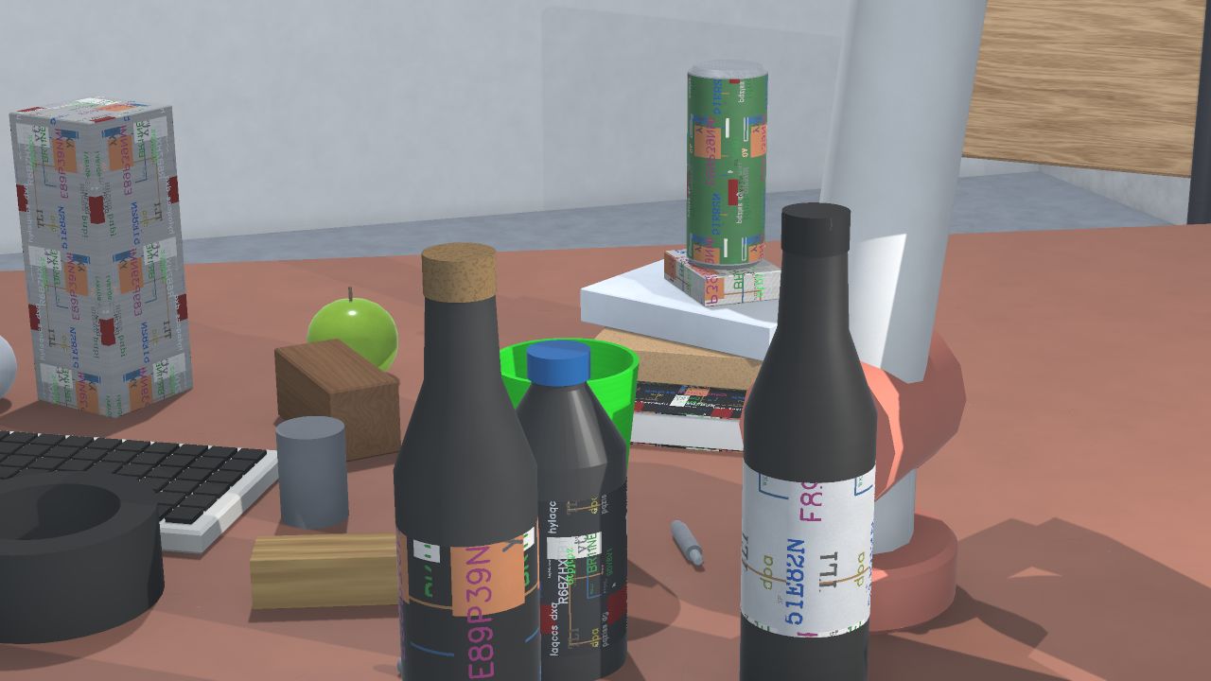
What's the distance from my viewpoint to the box located at (102, 253)? Give it in mm. Number only.
Answer:
1225
What's the range from the camera to the bottle located at (809, 471)? Give it in mm. Number only.
Answer:
831
need distance point (1026, 390) to the plug located at (687, 542)
Give it in mm. Number only.
Answer:
371
Compute the depth of the plug located at (687, 542) in camera coordinates. Give it in mm. Number only.
Answer:
1035
Let me know the depth of point (605, 349). Give it in mm. Number only.
Answer:
1034
Ranking point (200, 542) and point (155, 263) by distance from the camera, which comes out farther?
Answer:
point (155, 263)
Estimate the distance between the camera and the block located at (324, 570). Give it in mm. Number only.
Answer:
974
